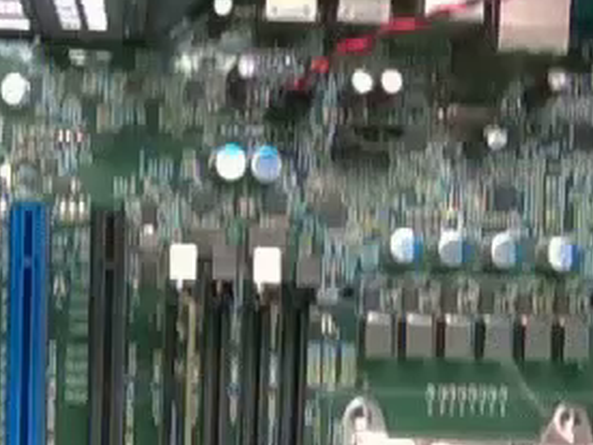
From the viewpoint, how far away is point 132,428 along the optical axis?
21.5 centimetres

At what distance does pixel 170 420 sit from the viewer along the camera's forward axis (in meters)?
0.216

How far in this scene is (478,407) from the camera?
0.231 m

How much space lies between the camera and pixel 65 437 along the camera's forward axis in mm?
212

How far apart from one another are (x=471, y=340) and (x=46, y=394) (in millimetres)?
112

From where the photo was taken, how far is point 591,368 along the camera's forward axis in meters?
0.238

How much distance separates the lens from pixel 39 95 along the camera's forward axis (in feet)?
0.705

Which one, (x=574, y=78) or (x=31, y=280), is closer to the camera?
(x=31, y=280)

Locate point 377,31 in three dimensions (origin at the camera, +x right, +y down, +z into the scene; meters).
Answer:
(0.020, -0.049, 0.228)

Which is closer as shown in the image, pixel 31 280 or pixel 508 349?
pixel 31 280

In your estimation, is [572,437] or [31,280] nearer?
[31,280]

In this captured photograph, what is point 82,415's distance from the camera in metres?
0.213

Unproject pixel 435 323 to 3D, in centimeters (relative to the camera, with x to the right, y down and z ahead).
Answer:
(3.5, 2.7, 22.8)

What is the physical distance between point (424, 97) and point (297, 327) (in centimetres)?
6.9

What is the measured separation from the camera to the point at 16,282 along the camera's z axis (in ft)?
0.673

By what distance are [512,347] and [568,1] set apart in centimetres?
8.7

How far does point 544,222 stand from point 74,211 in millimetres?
124

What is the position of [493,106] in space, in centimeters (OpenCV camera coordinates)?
(5.0, -3.0, 23.6)

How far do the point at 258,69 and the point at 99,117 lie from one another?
4.3cm

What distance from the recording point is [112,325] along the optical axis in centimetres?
21.4

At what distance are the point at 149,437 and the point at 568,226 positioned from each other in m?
0.124
